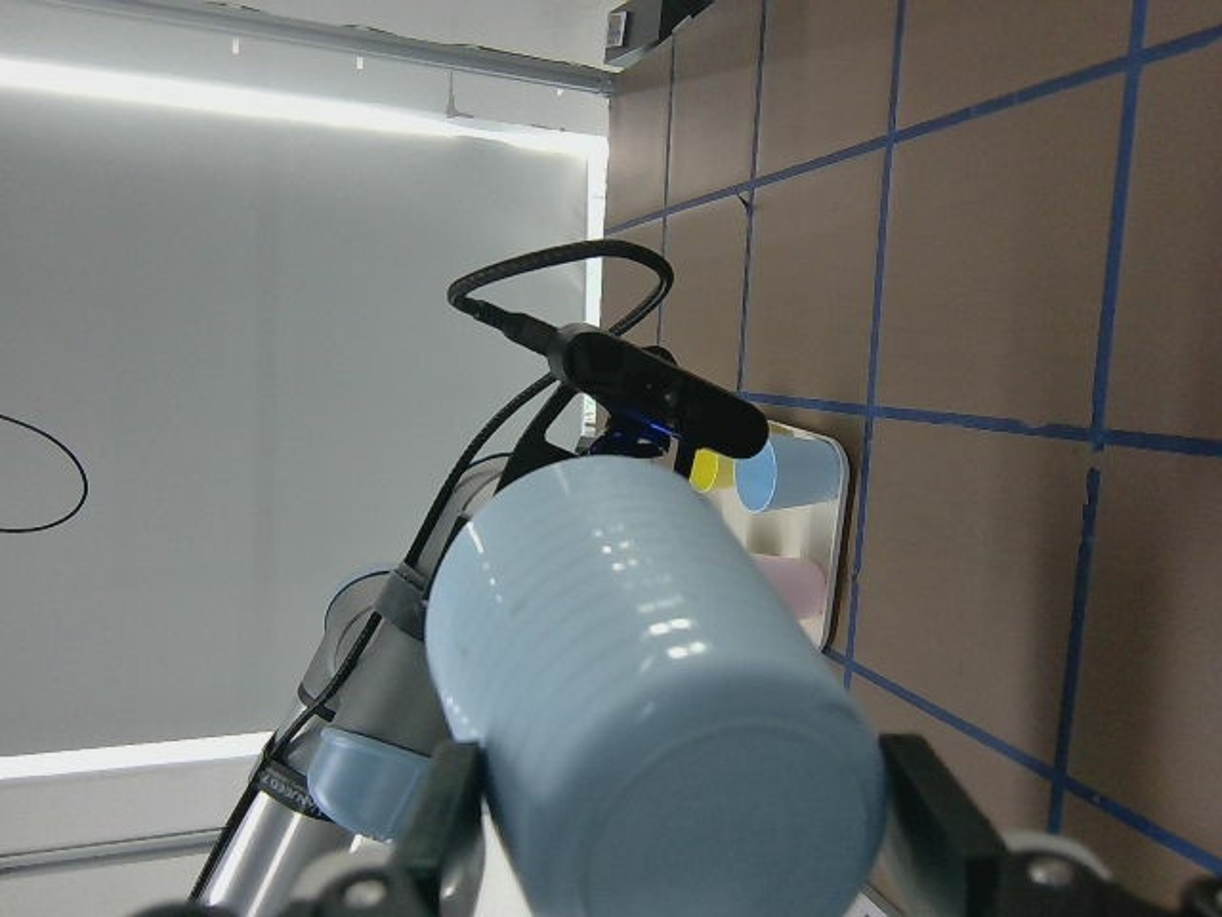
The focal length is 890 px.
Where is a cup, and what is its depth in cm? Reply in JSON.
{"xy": [684, 765], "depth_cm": 12.5}
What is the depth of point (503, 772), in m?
0.138
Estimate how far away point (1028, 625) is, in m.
0.639
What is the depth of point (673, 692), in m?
0.127
